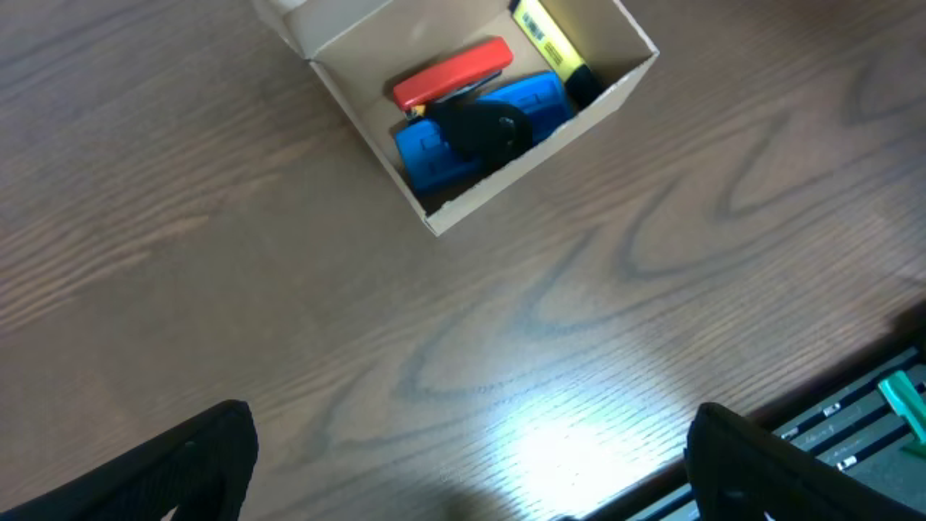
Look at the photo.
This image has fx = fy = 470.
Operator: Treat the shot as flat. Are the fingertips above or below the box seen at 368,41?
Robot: In the shot, the fingertips are below the box seen at 368,41.
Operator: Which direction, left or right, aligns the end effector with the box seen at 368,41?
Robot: Hmm, left.
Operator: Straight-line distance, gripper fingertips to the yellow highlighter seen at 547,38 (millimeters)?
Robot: roughly 374 mm
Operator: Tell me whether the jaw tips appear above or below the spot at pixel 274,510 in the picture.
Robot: The jaw tips appear above the spot at pixel 274,510 in the picture.
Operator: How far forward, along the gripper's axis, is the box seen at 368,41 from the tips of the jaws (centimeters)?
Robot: Estimated 30.4 cm.
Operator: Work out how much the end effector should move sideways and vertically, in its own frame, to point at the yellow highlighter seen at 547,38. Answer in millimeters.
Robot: The gripper should go 68 mm to the right and 68 mm up.
